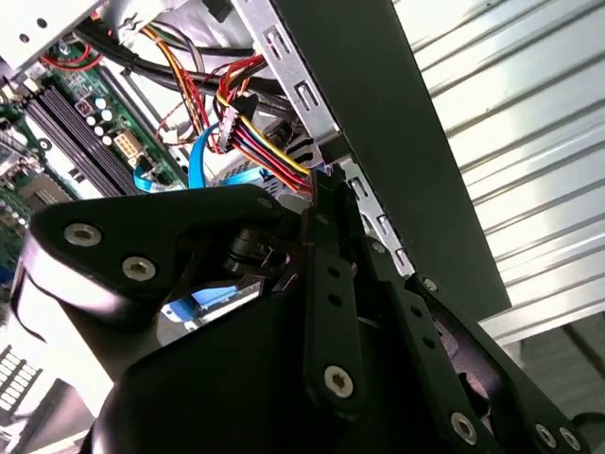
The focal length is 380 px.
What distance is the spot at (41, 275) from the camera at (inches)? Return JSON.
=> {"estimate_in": 2.8}
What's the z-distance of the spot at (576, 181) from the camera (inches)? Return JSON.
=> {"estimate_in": 14.0}
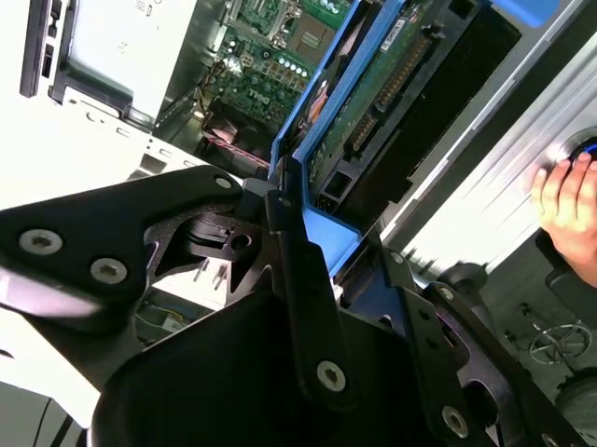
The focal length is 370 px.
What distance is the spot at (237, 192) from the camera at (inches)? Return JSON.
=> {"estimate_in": 4.5}
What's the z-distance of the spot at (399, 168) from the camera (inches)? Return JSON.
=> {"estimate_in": 5.1}
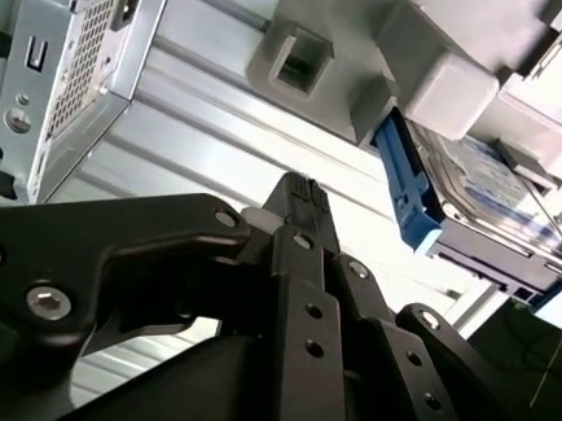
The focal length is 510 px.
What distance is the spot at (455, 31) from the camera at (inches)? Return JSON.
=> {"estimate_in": 12.6}
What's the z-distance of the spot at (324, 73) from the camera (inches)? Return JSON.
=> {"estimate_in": 11.7}
